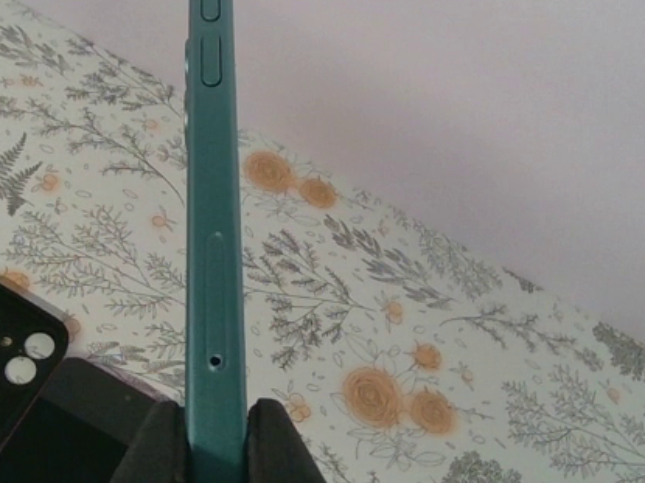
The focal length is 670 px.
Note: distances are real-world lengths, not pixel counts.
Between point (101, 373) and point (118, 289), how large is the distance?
2.43 inches

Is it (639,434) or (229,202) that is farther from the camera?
(639,434)

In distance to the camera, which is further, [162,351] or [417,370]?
[417,370]

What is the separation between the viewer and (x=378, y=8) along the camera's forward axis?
0.42 m

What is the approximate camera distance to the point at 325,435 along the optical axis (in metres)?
0.41

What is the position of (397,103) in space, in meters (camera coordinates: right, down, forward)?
(0.049, -0.096, 0.472)

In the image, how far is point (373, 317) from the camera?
46.9 centimetres

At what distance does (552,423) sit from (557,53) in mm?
241

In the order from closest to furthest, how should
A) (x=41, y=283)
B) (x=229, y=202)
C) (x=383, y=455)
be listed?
1. (x=229, y=202)
2. (x=41, y=283)
3. (x=383, y=455)

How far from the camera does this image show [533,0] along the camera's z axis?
0.40 meters

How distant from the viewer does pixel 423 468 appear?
421 mm

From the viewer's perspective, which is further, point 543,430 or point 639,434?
point 639,434

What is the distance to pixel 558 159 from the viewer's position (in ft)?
1.53

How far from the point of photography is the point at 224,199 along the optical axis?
97 millimetres

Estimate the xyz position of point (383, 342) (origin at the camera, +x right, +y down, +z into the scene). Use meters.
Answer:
(0.038, 0.067, 0.461)

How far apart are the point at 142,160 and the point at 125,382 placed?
17.3cm

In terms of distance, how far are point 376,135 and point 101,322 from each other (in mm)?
239

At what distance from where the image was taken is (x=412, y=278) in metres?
0.50

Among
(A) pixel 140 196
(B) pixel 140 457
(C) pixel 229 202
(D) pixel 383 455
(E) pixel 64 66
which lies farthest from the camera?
(E) pixel 64 66

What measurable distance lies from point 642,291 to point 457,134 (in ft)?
0.59

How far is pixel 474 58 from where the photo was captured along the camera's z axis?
431mm

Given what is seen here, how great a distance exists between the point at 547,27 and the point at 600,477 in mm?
288

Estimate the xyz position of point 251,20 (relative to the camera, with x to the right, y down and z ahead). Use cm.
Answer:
(-5.1, -15.5, 45.9)
